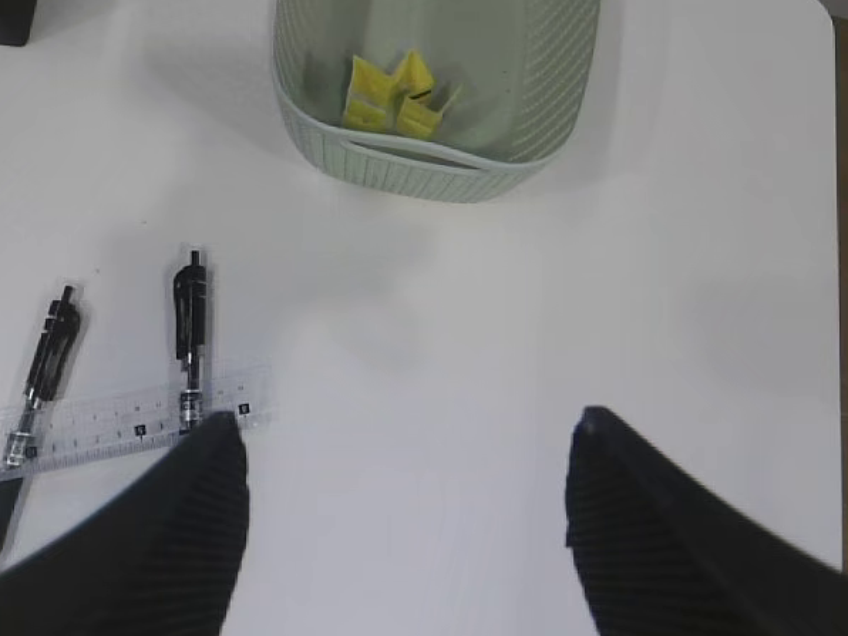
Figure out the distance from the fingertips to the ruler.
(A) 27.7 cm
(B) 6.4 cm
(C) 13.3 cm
(A) 27.7 cm
